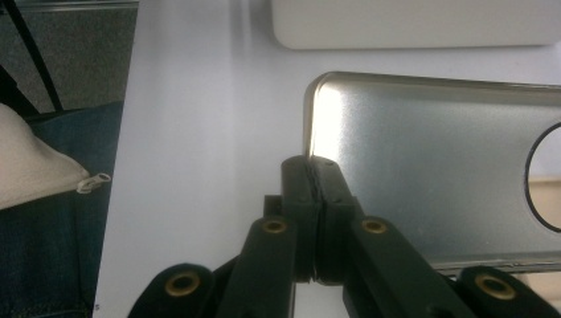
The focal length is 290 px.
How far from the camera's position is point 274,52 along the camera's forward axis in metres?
0.245

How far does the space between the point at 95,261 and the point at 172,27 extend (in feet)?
0.692

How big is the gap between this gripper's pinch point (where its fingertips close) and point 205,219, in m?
0.103

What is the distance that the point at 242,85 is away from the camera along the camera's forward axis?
0.758 feet

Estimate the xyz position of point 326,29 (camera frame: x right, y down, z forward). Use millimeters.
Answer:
(35, -99, 219)

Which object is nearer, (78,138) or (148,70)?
(148,70)

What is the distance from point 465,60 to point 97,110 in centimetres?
34.5

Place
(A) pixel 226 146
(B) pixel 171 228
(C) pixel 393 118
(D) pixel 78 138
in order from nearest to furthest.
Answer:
1. (C) pixel 393 118
2. (B) pixel 171 228
3. (A) pixel 226 146
4. (D) pixel 78 138

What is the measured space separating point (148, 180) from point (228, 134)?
0.210 ft

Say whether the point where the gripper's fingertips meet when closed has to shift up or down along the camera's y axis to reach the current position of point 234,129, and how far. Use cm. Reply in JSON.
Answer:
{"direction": "up", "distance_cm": 2.9}

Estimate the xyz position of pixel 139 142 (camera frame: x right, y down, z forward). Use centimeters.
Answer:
(-10.3, -1.2, 21.0)

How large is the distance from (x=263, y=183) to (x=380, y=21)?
149 mm

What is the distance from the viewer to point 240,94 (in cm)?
22.8

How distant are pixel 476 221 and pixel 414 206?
0.87 inches

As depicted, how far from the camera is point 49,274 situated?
0.220 meters

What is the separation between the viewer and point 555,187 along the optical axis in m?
0.205

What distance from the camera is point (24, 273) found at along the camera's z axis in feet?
0.696

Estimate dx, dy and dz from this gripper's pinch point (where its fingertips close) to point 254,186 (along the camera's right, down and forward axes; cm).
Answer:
(-2.6, 1.2, 8.7)

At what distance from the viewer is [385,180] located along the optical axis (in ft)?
0.319

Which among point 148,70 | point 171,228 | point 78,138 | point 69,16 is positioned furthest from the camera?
point 69,16

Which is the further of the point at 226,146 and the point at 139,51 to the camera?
the point at 139,51

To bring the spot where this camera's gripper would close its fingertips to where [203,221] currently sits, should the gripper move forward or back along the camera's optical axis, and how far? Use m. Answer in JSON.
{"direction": "forward", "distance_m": 0.077}

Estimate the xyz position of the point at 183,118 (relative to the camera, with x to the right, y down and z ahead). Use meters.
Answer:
(-0.074, -0.031, 0.218)

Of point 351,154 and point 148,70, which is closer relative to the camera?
point 351,154

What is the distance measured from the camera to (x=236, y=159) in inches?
8.14

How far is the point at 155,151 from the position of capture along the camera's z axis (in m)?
0.207

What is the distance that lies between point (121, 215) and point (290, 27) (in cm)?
18.0
